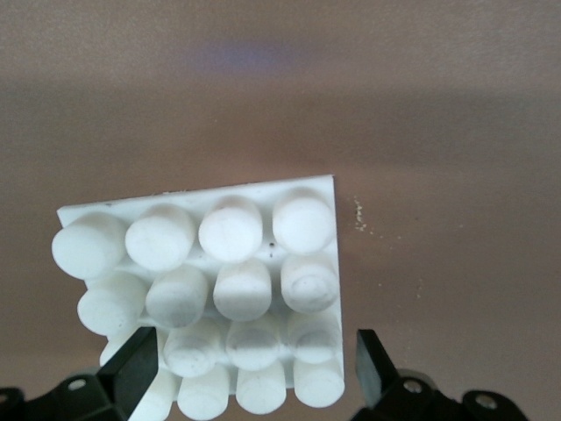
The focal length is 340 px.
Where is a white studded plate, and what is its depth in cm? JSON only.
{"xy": [220, 290], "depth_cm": 16.0}
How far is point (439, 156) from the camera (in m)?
0.160
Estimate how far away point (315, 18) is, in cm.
13.7
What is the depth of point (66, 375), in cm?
20.0
